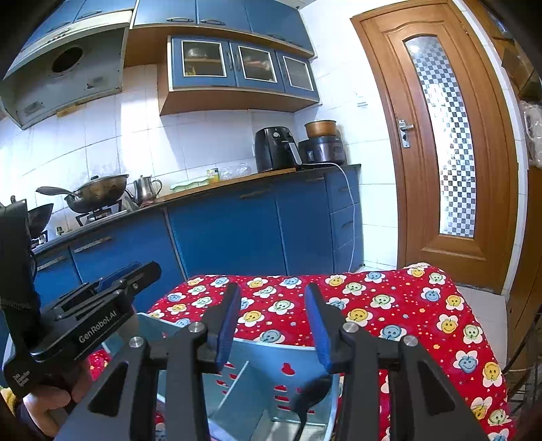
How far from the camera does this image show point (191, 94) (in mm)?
828

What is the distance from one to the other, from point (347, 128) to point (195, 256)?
4.217 ft

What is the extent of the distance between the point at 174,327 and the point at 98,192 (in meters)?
0.773

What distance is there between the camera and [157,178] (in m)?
1.016

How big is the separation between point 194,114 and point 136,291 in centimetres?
129.7

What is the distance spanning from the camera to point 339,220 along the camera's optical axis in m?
1.236

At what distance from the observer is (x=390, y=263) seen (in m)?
1.342

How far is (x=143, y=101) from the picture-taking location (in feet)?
2.850

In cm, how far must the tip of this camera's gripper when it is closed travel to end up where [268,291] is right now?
25.0

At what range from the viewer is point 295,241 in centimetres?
102.2

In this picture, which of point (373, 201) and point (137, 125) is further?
point (373, 201)

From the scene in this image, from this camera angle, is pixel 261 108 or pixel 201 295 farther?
pixel 261 108

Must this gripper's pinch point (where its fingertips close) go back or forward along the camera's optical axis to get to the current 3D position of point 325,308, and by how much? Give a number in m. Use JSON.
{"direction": "back", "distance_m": 0.037}

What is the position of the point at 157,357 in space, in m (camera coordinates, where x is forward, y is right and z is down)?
(0.063, -0.045, 0.048)

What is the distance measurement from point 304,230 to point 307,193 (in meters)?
0.190

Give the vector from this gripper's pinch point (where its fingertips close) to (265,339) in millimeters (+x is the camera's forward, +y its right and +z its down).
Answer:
(126, -10, 103)

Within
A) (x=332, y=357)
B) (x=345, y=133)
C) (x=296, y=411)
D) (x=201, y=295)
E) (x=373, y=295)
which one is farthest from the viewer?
(x=345, y=133)

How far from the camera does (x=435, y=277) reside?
0.919 feet

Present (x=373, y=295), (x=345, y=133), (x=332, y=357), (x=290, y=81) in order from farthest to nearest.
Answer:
(x=345, y=133) > (x=290, y=81) > (x=373, y=295) > (x=332, y=357)

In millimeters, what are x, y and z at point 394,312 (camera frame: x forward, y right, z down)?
(242, 173, 108)

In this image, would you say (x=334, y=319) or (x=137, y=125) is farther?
(x=137, y=125)

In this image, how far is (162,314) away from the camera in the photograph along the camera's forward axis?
0.336m

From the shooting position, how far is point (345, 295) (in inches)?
12.21

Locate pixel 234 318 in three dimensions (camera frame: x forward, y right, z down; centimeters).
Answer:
(9.8, -1.9, 4.2)

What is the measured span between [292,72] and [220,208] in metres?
1.152

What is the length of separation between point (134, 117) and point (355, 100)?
141.5 cm

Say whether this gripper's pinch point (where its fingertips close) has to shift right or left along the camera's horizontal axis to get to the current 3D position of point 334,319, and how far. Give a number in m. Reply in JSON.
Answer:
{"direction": "right", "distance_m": 0.027}
